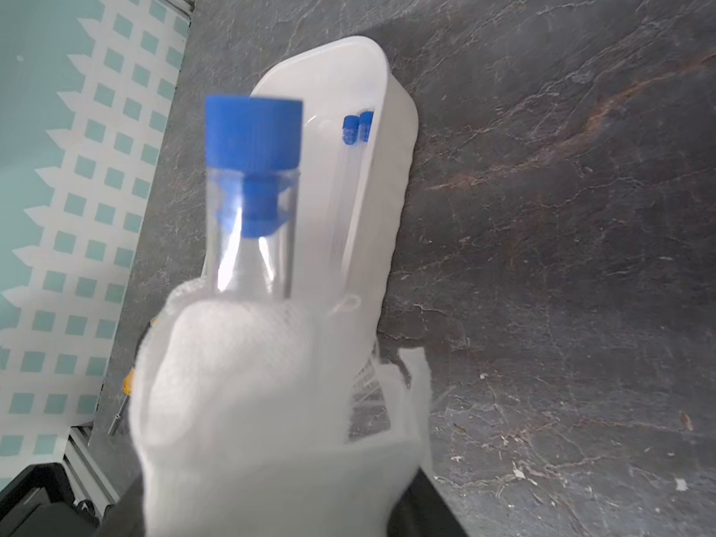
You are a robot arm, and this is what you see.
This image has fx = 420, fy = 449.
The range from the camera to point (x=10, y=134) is 529 mm.
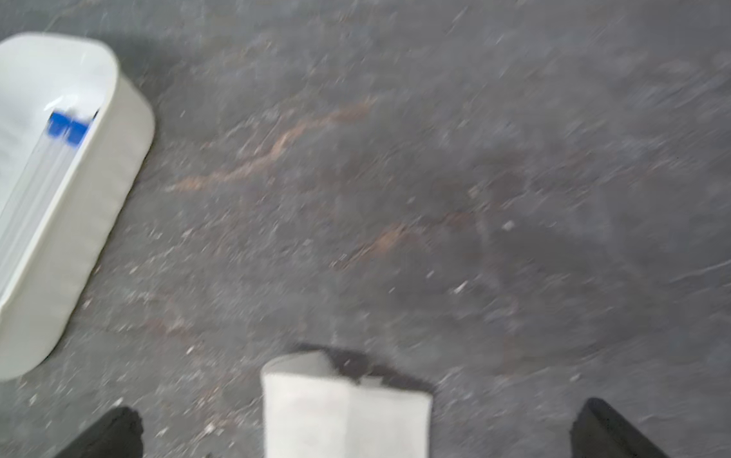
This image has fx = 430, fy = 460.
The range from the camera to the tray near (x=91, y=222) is 311 mm.
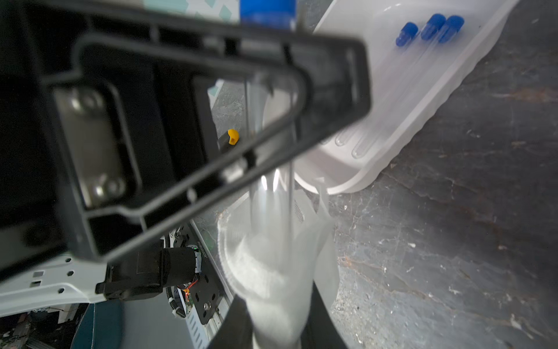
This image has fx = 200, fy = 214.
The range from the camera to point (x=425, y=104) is 160 mm.
